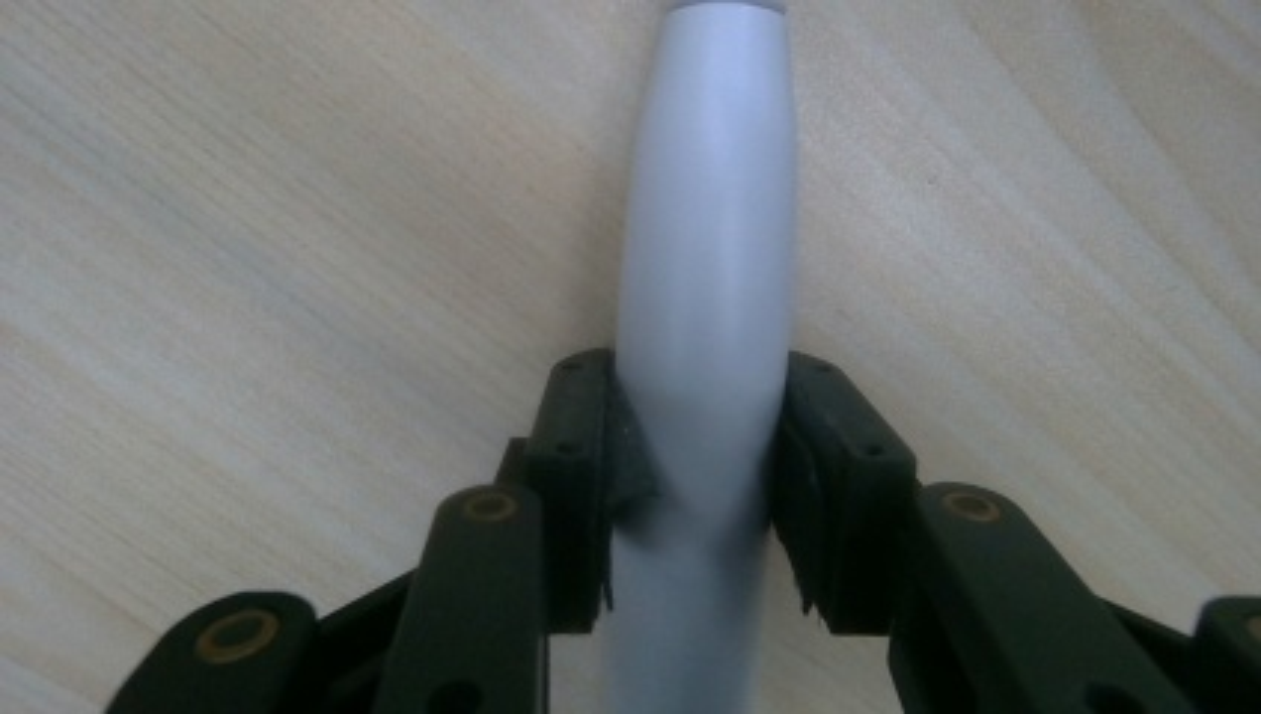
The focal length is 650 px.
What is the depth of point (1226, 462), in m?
0.12
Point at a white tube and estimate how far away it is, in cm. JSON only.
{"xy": [712, 218], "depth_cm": 8.0}
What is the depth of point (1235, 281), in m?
0.11
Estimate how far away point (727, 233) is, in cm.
8.0
